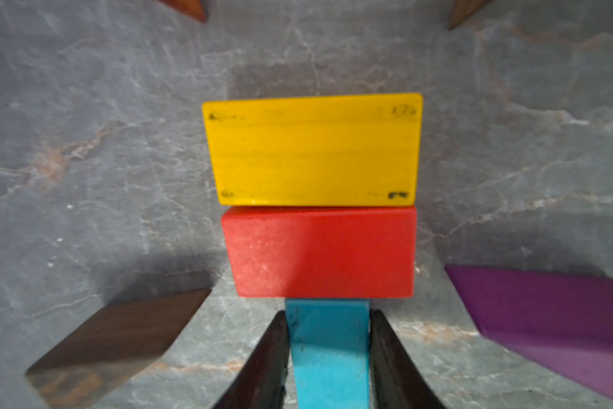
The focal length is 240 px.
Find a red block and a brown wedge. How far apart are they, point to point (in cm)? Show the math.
Red block: at (320, 253), depth ≈ 7.5 cm
Brown wedge: at (114, 337), depth ≈ 9.0 cm
Gap in the image plane ≈ 8.5 cm
Depth gap = 9.0 - 7.5 = 1.5 cm
Total distance = √(gap in the image plane² + depth gap²) = √(8.5² + 1.5²) = 8.6 cm
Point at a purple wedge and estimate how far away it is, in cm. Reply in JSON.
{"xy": [566, 323], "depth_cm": 6.8}
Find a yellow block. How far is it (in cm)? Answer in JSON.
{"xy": [312, 150], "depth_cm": 6.8}
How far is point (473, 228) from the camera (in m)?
0.084
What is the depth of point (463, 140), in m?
0.076
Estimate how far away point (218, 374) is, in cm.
11.8
